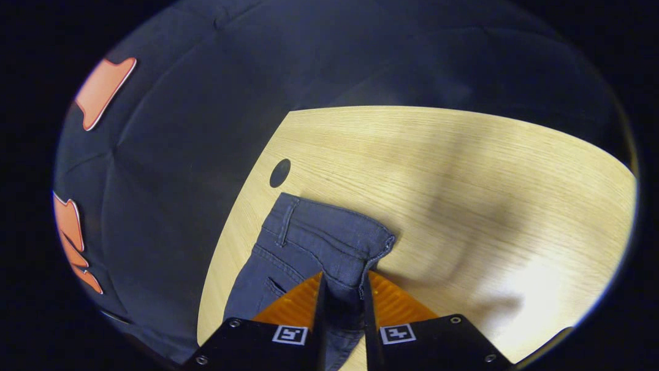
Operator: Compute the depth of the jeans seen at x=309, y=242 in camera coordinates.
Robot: 16.9cm
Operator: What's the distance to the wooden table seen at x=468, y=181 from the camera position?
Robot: 11.7cm
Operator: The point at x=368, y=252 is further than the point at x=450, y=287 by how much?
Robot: 4.3cm
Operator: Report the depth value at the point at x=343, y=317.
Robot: 11.2cm
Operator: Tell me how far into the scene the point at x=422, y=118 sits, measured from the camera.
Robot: 17.1cm
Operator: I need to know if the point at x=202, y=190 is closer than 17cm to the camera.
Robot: no
